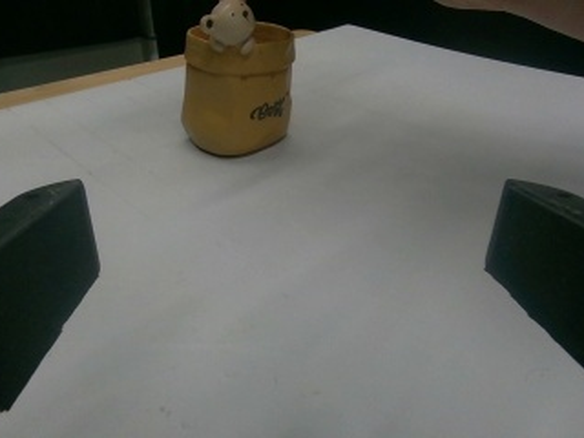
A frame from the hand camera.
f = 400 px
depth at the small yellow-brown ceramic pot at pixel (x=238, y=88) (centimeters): 26.1
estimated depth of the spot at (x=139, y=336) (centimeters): 16.5
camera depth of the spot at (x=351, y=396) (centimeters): 15.2
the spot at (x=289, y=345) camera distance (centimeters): 16.8
